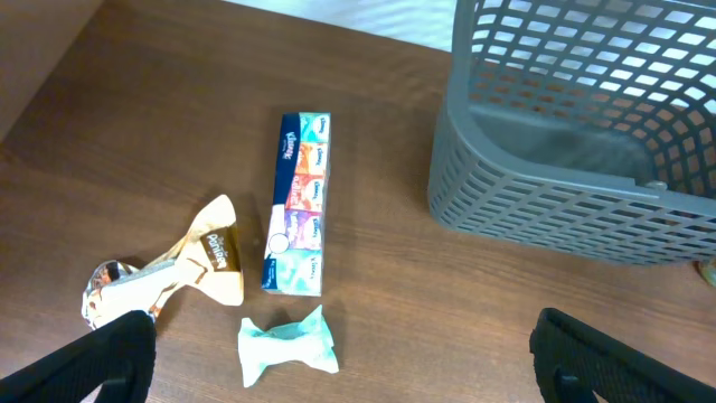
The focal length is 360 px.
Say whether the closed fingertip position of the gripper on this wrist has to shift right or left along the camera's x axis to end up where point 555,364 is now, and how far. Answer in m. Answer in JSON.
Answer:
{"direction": "right", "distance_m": 0.041}

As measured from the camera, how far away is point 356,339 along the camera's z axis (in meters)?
0.487

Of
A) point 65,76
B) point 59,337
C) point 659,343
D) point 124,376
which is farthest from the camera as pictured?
point 65,76

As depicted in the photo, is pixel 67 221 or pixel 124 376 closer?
pixel 124 376

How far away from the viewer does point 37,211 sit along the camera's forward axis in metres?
0.521

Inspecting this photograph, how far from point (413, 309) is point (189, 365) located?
30.2 centimetres

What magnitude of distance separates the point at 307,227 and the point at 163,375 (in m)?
0.396

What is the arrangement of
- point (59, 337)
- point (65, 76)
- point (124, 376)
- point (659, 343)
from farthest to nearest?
point (65, 76)
point (659, 343)
point (59, 337)
point (124, 376)

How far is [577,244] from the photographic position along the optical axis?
1.543ft

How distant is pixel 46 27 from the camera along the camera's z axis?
0.588m

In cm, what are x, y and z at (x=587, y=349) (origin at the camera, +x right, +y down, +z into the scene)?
(4.5, 2.9, 7.1)

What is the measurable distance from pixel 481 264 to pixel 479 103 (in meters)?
0.265

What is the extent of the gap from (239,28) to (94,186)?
37.6cm

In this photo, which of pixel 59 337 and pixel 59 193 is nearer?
pixel 59 337

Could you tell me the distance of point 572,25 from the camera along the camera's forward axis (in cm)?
46.5

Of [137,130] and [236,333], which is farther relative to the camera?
[137,130]

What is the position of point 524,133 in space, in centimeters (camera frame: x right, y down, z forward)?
(27.4, -11.4, 60.1)

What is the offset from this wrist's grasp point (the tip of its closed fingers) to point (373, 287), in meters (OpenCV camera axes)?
(0.020, 0.086, 0.420)

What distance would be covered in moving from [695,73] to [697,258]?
0.987 ft

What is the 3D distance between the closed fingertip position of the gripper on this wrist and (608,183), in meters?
0.273

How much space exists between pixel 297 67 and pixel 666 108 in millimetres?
594

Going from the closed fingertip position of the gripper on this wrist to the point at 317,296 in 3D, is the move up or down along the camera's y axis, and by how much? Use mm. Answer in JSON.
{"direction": "down", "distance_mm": 97}

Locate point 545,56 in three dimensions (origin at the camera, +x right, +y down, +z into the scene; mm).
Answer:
(275, -215, 533)

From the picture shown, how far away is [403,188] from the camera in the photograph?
57.7 centimetres

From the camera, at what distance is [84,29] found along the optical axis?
65.3 cm

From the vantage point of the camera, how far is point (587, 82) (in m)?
0.548

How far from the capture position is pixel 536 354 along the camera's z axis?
0.266 feet
